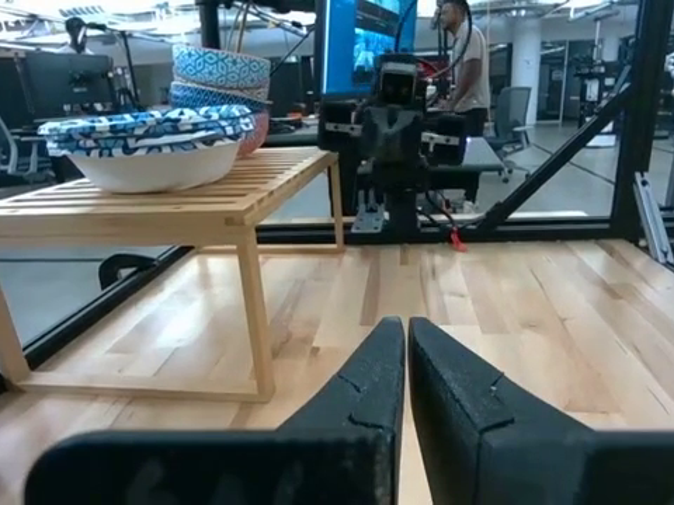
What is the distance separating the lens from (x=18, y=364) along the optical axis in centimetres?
43.3

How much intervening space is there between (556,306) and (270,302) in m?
0.345

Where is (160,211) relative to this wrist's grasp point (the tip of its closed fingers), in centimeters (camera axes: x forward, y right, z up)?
(24.5, -15.0, 5.1)

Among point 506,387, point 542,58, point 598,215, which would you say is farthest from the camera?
point 542,58

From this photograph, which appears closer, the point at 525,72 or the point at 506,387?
the point at 506,387

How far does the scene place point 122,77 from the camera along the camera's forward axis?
4.623 metres

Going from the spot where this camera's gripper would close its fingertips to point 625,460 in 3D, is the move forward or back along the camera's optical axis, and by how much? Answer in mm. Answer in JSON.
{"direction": "back", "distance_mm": 75}

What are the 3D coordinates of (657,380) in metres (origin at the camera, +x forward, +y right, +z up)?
(0.366, 0.272, -0.109)

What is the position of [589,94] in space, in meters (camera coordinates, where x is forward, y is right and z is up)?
(4.337, 2.488, 1.559)

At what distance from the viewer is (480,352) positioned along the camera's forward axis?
17.08 inches

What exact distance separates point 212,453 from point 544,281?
0.611 m

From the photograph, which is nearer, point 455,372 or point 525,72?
point 455,372

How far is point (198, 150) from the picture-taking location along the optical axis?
1.277 ft

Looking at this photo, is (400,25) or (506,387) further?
(400,25)

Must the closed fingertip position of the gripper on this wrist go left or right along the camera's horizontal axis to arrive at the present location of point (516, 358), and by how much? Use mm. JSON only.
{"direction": "right", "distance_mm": 153}

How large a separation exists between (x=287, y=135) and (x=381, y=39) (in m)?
0.350

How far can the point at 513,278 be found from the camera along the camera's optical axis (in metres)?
0.591

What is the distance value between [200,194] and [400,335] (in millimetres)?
343

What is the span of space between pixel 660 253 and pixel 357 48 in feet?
2.597

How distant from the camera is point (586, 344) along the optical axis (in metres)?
0.431

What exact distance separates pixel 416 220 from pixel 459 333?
0.307 metres

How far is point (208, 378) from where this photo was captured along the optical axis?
0.433 m

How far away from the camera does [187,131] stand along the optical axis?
0.377 m

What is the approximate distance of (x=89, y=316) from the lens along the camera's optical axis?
55.0 cm

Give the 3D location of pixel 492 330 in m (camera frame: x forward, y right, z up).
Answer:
(0.470, 0.164, -0.082)

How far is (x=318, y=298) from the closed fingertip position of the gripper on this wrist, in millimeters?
475

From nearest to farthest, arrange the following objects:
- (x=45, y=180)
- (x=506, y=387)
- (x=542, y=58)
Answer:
(x=506, y=387) → (x=542, y=58) → (x=45, y=180)
